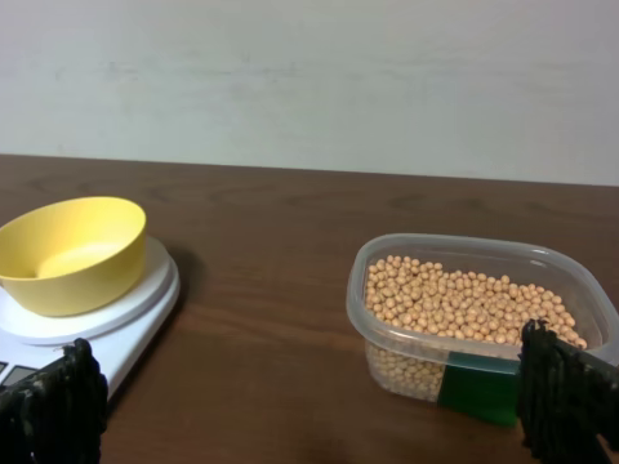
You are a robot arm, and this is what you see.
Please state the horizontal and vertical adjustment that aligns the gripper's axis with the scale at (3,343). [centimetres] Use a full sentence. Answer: It's 22.0 cm to the left and 13.3 cm down in the gripper's frame.
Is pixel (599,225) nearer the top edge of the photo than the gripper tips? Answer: Yes.
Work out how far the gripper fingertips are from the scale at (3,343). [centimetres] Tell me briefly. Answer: 30.8 cm.
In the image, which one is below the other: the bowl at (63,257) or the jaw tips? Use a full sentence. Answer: The jaw tips appear below the bowl at (63,257) in the image.
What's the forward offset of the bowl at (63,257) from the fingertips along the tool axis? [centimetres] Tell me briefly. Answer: The bowl at (63,257): 24.7 cm.
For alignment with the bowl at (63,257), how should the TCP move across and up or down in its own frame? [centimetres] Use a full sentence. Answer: It's 20.7 cm to the left and 10.1 cm down in the gripper's frame.
